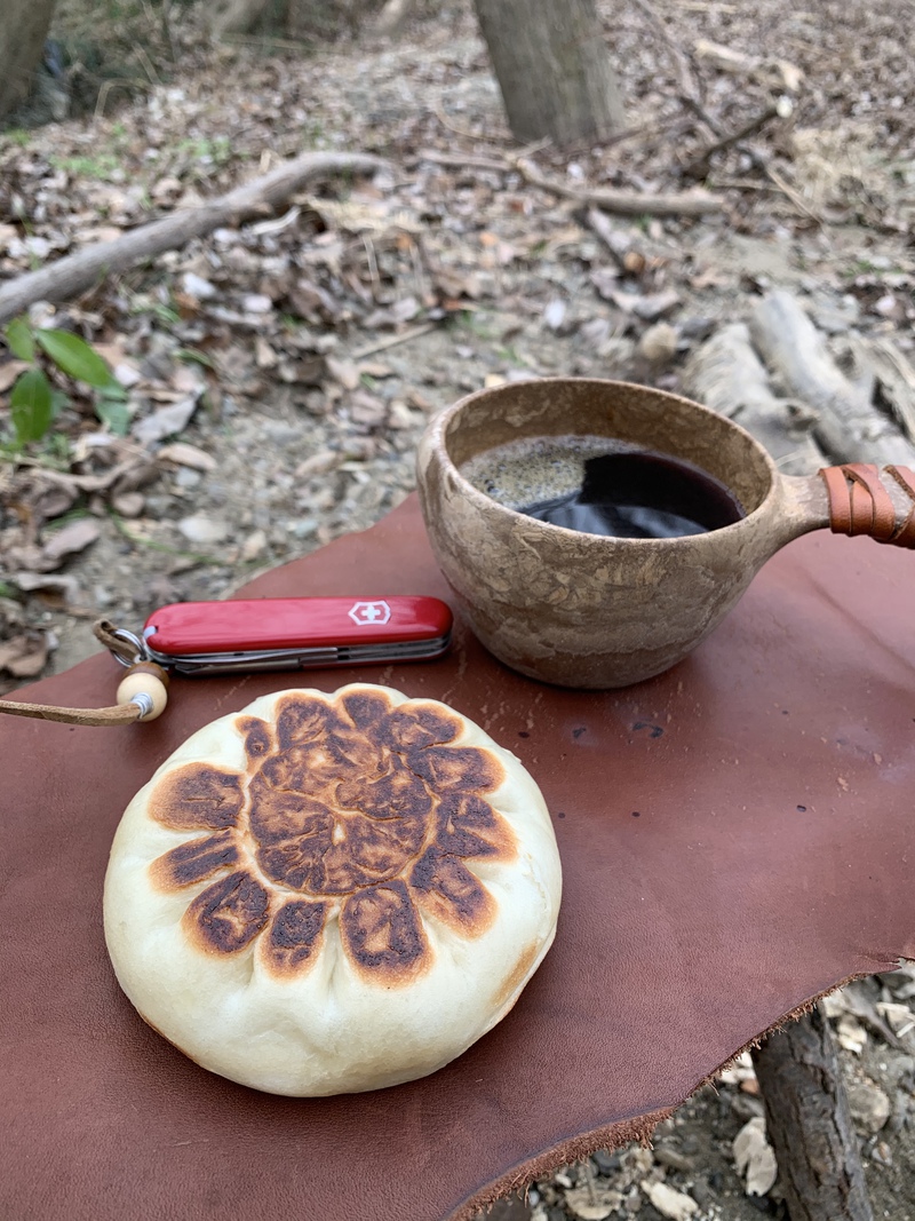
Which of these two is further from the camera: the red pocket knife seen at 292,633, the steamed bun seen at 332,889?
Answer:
The red pocket knife
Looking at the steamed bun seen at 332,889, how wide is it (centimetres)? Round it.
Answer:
10 centimetres
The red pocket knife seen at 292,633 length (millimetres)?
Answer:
95 millimetres
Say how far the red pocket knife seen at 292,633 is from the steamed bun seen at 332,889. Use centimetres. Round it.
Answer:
9 centimetres
